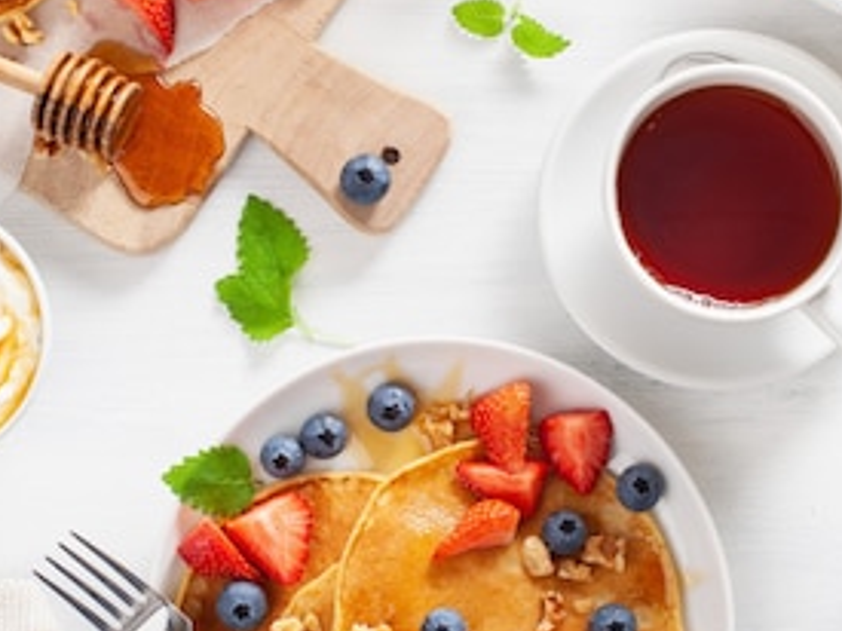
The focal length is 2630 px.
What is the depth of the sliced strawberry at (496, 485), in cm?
95.9
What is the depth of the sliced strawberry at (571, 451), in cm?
96.0
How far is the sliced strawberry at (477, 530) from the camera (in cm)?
95.1
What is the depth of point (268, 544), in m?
0.97
